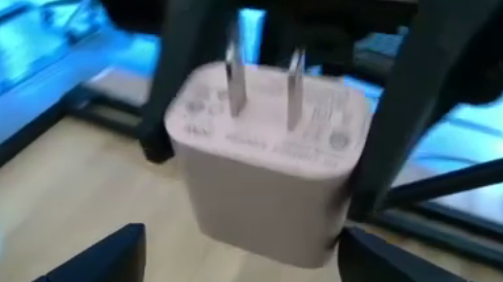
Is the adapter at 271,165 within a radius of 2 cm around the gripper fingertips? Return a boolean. False
